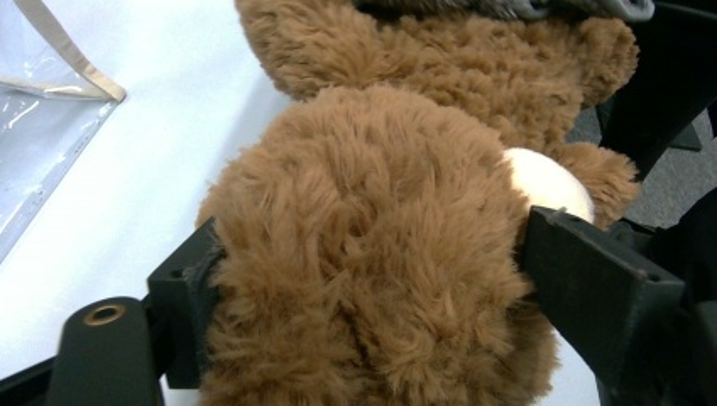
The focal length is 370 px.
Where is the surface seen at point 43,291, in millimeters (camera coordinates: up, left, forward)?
(-45, 162, 186)

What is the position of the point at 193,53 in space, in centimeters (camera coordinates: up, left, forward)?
(12.1, 13.3, 29.4)

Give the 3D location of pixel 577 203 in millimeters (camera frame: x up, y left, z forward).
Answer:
(0, -61, 103)

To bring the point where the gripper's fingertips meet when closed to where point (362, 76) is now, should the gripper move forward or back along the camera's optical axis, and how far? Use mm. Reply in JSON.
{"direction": "forward", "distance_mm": 36}

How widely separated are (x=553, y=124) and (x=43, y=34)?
27.2cm

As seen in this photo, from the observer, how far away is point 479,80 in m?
0.148

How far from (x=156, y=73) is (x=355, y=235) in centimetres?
27.3

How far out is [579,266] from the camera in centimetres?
7.3

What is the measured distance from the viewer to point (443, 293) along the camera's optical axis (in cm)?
7.7

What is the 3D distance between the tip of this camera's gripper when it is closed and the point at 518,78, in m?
0.091

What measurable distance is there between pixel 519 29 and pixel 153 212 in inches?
8.44

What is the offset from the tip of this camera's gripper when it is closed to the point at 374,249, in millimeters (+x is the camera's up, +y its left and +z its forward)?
(-2, 6, -35)

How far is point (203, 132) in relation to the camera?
249 millimetres

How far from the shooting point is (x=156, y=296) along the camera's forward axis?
65 mm

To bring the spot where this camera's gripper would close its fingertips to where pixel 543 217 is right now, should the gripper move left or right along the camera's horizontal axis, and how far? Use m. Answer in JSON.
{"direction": "right", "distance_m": 0.034}

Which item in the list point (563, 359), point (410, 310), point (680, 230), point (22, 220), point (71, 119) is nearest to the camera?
point (410, 310)

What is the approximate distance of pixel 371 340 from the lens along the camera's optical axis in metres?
0.074

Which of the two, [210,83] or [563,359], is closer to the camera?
[563,359]

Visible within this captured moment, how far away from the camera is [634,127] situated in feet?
1.248

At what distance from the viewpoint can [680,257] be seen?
0.267 m

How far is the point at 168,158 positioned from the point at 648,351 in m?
0.251

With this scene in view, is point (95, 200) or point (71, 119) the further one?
point (71, 119)

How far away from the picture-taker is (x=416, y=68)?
149 millimetres

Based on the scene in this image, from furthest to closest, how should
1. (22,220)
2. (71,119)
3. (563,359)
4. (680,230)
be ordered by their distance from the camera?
(680,230), (71,119), (22,220), (563,359)

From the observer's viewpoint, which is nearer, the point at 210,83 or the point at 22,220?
the point at 22,220

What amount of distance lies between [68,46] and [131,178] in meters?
0.088

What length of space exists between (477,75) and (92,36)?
0.324 metres
